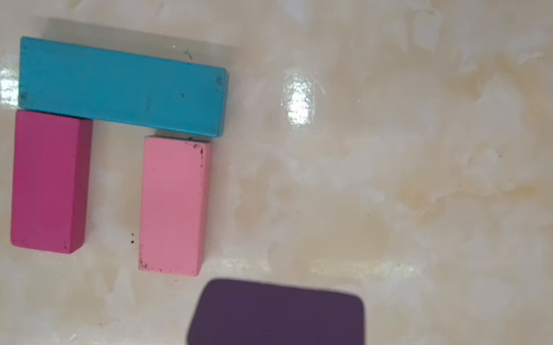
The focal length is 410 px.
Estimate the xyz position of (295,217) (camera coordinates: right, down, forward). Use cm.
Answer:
(1.0, 2.2, 20.8)

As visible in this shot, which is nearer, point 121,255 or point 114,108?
point 114,108

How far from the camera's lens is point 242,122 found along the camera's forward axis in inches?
8.02

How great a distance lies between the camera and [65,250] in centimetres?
19.5

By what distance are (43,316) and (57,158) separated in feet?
0.266

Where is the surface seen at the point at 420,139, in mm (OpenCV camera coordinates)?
(72, -15, 205)

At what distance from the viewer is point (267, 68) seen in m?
0.202

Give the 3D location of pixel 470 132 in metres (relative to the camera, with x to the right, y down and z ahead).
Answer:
(0.097, -0.018, 0.205)

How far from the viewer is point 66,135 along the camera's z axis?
0.624 feet

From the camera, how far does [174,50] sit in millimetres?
201

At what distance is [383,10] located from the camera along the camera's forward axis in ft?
0.655

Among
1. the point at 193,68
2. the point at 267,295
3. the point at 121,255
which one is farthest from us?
the point at 121,255

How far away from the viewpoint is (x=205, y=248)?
208mm

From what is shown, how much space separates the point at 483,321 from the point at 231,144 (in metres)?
0.159

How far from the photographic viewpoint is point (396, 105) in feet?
0.667

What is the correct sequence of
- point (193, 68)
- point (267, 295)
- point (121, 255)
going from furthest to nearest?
point (121, 255)
point (193, 68)
point (267, 295)

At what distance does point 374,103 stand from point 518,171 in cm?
8.1

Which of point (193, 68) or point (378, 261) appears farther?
point (378, 261)

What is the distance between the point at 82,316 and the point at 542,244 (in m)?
0.242

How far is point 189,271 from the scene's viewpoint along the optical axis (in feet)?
0.637

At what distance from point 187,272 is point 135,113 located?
0.238 feet

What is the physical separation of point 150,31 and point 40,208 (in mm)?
92
